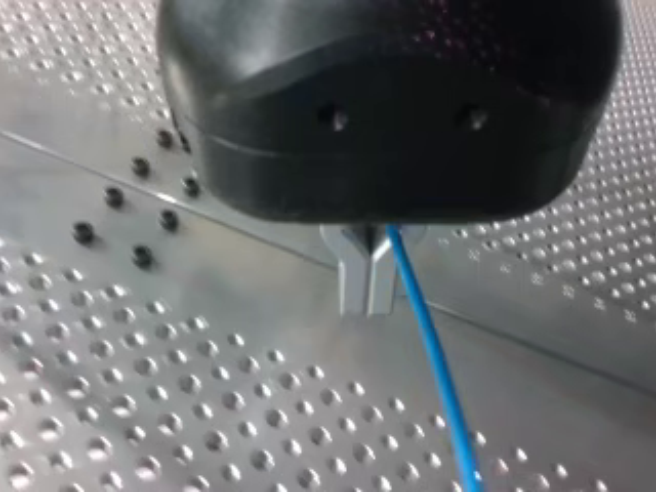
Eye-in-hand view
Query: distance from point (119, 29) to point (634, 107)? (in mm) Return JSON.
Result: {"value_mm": 451}
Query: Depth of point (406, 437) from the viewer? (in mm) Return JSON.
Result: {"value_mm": 281}
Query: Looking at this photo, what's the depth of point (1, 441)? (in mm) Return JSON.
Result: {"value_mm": 229}
